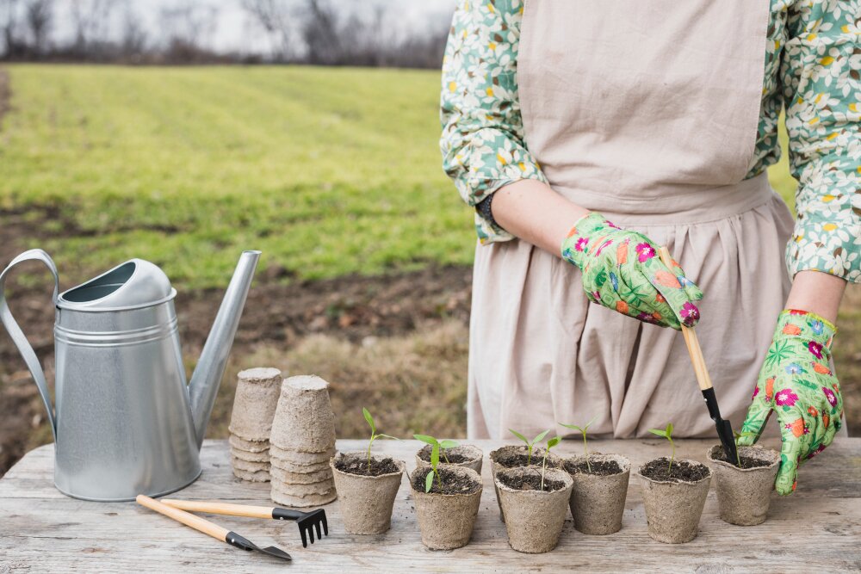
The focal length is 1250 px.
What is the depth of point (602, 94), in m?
1.35
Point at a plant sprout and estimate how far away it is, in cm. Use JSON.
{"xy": [374, 435], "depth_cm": 119.3}
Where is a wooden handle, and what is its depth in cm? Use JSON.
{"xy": [690, 337], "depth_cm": 121.8}
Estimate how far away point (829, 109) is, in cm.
131.9
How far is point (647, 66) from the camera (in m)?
1.33
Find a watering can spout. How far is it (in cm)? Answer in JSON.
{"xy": [219, 344], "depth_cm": 132.6}
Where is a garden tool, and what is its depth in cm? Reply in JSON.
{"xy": [706, 381], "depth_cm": 119.8}
